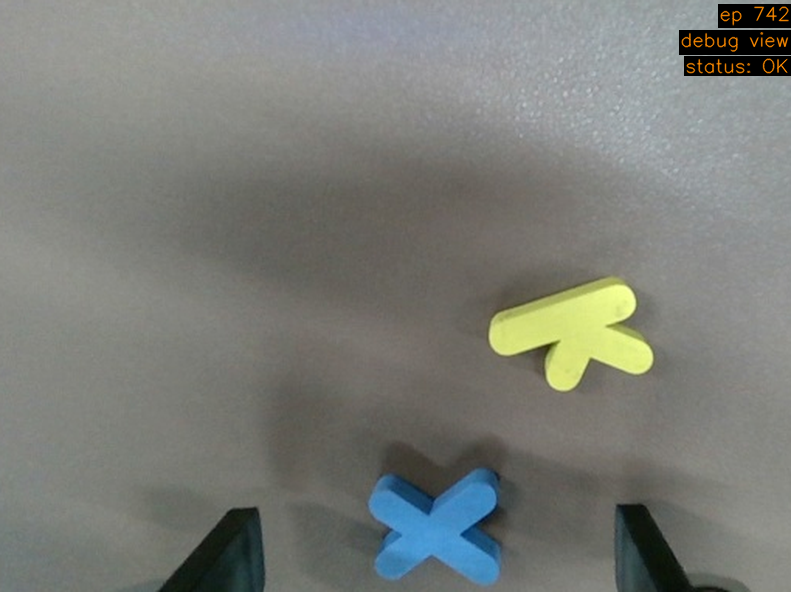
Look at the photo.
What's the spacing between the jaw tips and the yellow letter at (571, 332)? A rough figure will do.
Around 7 cm to the yellow letter at (571, 332).

